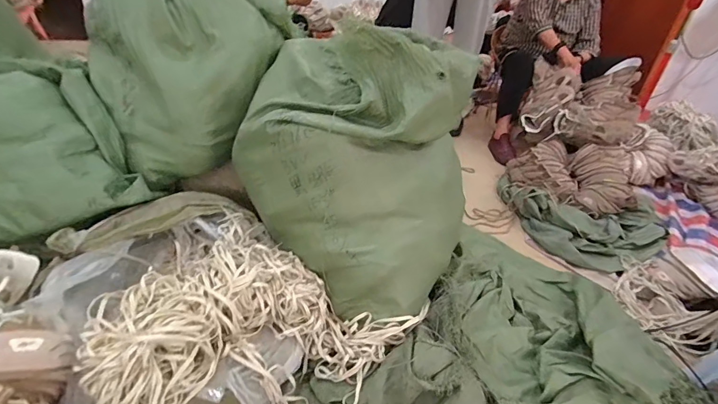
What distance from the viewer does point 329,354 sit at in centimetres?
83.5

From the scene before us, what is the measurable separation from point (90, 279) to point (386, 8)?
2.05 metres

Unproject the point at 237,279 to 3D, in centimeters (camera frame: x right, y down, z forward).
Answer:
(-24.1, 15.6, 74.6)

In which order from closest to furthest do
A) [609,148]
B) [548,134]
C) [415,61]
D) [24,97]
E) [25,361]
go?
[25,361]
[415,61]
[24,97]
[609,148]
[548,134]

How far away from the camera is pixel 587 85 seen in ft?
5.89

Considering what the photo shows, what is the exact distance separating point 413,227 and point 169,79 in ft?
2.30

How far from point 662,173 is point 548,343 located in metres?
1.27

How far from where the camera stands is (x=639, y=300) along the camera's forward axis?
1109mm

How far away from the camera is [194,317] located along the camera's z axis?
2.169 ft

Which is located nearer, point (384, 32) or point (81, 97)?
point (384, 32)

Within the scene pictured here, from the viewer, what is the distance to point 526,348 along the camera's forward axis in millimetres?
917

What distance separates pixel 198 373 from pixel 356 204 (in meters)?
0.45

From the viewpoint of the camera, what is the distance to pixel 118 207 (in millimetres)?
919

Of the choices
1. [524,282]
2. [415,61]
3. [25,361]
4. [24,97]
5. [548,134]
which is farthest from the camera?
[548,134]

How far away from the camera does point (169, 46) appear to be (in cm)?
94.9

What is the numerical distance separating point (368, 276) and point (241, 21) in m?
0.71

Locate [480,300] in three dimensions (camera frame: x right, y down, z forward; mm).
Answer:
(333, 271, 1014)

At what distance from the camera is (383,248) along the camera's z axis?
87.4 centimetres

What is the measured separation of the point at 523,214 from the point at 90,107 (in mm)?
1410

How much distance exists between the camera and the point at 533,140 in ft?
6.12

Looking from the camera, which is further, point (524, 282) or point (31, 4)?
point (31, 4)

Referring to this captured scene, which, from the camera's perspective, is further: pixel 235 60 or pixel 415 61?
pixel 235 60

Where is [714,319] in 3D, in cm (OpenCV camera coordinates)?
(92.4, 30.5, 95.2)
